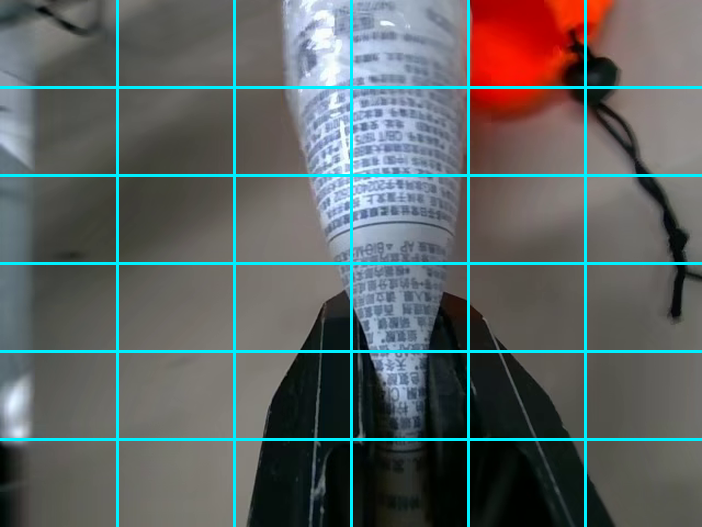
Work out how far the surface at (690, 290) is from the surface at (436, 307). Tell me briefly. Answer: Estimated: 4.5 in.
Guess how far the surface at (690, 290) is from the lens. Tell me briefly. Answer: 5.3 in.
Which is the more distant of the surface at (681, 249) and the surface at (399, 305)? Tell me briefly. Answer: the surface at (681, 249)
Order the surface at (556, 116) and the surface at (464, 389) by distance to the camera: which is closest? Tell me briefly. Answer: Looks like the surface at (464, 389).
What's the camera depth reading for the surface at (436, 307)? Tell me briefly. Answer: Looks like 2.7 in.
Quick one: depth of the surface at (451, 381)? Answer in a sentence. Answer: I'd say 2.5 in.
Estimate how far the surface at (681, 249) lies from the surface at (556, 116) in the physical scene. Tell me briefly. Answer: approx 2.6 in
